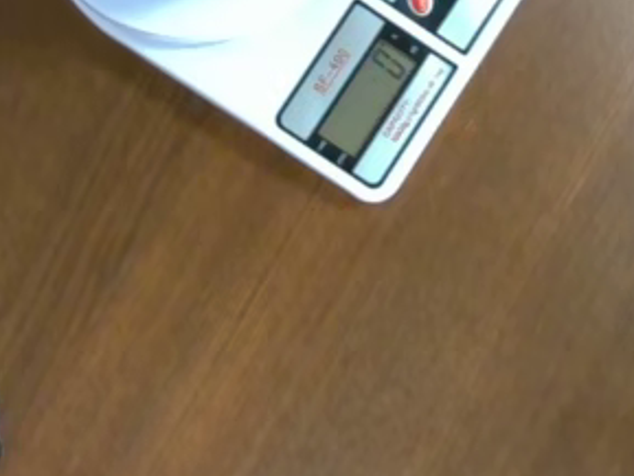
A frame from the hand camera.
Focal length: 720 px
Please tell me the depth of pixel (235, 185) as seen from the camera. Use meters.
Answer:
Roughly 0.335 meters.
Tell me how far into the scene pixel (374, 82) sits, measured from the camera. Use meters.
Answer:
It's 0.314 meters away.
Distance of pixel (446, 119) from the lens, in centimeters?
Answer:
Roughly 32.9 centimeters.
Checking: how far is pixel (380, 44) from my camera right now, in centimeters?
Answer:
About 31.3 centimeters.
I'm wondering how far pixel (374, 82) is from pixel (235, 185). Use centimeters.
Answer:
My estimate is 8.0 centimeters.
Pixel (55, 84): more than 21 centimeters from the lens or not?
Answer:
yes
